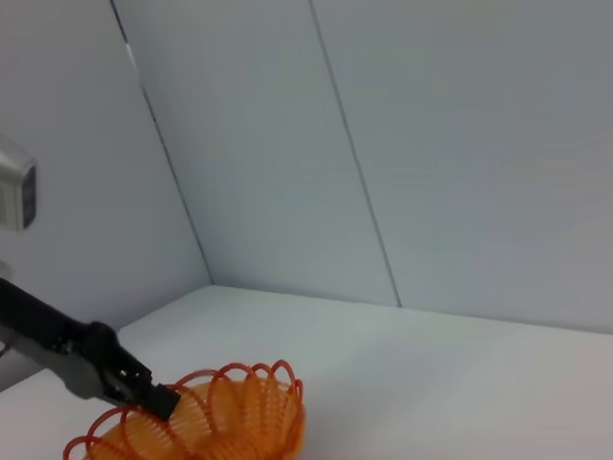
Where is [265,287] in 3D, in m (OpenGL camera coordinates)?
(-0.055, -0.078, -0.934)

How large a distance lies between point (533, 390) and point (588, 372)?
0.133 ft

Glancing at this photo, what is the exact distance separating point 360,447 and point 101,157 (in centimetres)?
61.6

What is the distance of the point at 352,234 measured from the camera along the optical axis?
0.729m

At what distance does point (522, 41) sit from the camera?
1.591ft

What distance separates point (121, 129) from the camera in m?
0.970

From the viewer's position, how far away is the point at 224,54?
2.556 ft

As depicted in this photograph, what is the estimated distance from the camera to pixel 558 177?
50.9cm

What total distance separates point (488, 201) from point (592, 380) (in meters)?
0.157

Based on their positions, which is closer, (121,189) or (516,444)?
(516,444)

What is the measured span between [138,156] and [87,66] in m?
0.139

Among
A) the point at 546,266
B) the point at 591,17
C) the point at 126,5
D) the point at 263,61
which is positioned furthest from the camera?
the point at 126,5

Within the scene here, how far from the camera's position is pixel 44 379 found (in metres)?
0.859

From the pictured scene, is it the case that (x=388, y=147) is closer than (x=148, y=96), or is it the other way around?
(x=388, y=147)

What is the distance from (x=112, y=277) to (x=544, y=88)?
67.6 centimetres

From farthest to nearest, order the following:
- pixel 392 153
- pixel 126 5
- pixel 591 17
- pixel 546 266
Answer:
pixel 126 5, pixel 392 153, pixel 546 266, pixel 591 17

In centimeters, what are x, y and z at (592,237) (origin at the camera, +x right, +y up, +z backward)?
(20.7, -0.5, -50.9)

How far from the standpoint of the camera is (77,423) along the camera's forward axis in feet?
2.272

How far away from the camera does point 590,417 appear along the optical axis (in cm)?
44.8

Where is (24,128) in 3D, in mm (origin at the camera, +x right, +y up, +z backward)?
(-364, 131, -892)

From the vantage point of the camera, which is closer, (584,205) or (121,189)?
(584,205)

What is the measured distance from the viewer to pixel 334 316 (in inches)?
29.66

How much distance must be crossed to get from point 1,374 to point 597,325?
2.376 ft
